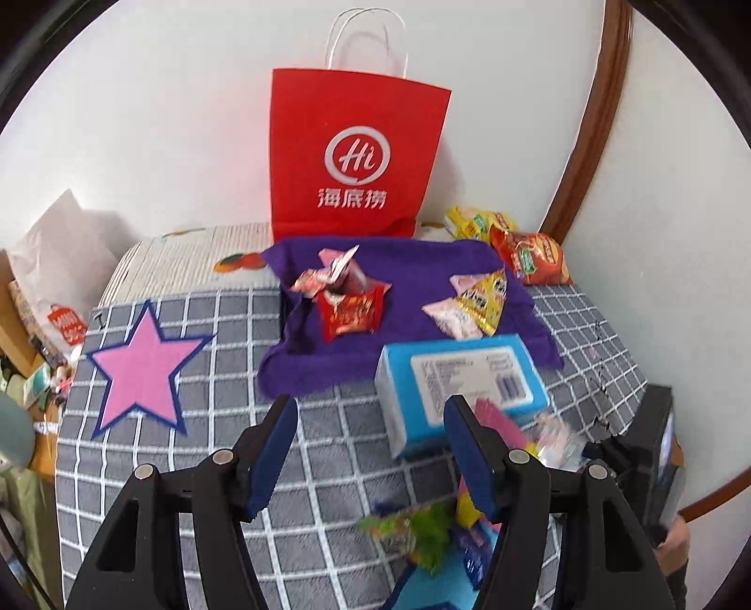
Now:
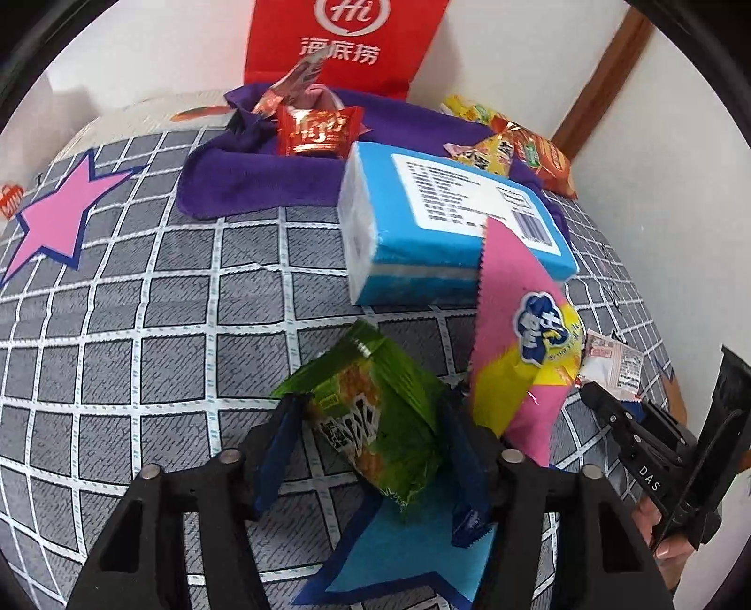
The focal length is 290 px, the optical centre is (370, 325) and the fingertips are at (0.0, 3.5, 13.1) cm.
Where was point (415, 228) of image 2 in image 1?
[428, 427]
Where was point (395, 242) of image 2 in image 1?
[416, 437]
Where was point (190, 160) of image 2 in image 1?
[264, 360]
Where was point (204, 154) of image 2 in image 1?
[274, 356]
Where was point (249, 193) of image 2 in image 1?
[311, 379]
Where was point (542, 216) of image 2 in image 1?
[522, 366]
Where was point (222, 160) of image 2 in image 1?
[289, 362]
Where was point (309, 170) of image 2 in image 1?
[353, 364]
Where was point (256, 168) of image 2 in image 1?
[315, 366]
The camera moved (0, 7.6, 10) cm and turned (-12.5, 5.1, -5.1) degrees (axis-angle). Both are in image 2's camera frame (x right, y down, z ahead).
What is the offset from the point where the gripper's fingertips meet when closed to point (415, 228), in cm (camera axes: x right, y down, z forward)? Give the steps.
Same point in image 1: (428, 427)
Lens distortion: too large to triangulate
Estimated depth ~ 12.3 cm
Right of the camera ~ 2.0 cm
Down from the camera ~ -4.3 cm
From the fingertips = (right, down, depth) - fingertips = (2.0, -4.3, 12.3) - (0.0, 3.5, 13.1) = (2.0, -7.8, -0.8) cm
If I closed now, would that point be between the fingertips? no
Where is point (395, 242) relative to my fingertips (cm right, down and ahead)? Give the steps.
Same point in image 1: (416, 437)
Lens distortion: too large to triangulate
Estimated depth ~ 12.1 cm
Right of the camera = (x - centre x) * depth / focal length = (395 - 370) * 12.1 / 290 = 1.0 cm
Down from the camera = (y - centre y) * depth / focal length = (242 - 325) * 12.1 / 290 = -3.5 cm
From the fingertips = (right, down, depth) - fingertips = (1.0, -3.5, 12.1) - (0.0, 3.5, 13.1) = (1.0, -7.0, -1.0) cm
If I closed now, would that point be between the fingertips? no
